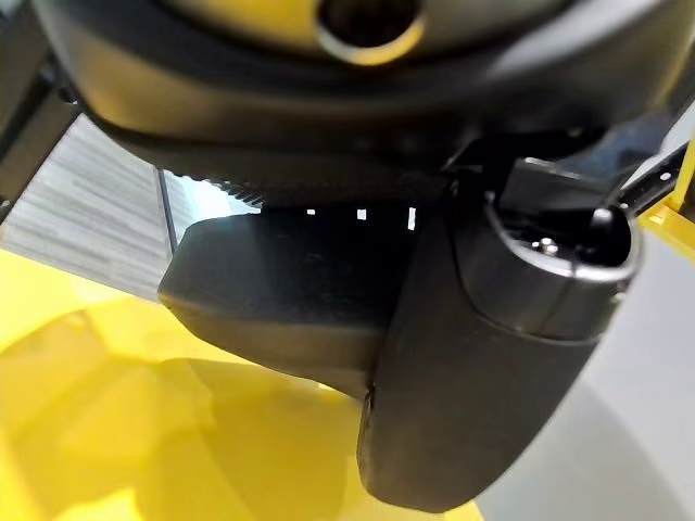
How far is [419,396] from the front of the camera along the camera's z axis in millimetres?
72

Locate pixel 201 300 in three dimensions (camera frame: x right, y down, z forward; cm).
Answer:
(-4.6, 0.7, 9.4)

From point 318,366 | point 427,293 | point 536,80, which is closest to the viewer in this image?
point 536,80

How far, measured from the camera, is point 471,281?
57 mm

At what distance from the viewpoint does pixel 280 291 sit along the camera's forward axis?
0.086 meters

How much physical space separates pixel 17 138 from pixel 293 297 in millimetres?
142

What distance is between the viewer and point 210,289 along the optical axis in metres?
0.095

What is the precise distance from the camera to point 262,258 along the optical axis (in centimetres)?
9.1

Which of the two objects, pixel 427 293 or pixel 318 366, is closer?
pixel 427 293

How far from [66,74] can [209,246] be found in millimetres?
56

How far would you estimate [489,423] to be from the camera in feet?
0.230

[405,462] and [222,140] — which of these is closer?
[222,140]

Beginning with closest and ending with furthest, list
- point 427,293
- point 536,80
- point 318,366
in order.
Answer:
point 536,80, point 427,293, point 318,366

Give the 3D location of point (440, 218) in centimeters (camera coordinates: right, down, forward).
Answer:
(1.4, -1.0, 6.1)

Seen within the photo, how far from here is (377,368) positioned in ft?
0.269

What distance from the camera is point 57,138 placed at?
0.449 feet

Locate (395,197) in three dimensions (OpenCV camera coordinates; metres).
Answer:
(0.007, -0.017, 0.071)

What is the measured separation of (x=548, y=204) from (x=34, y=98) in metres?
0.177

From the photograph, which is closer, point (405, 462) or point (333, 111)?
point (333, 111)

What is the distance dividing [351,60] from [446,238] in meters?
0.031

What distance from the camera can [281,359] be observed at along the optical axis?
0.299 ft

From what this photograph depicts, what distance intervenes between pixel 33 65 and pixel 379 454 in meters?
0.171

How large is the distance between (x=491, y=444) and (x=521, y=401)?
0.051ft
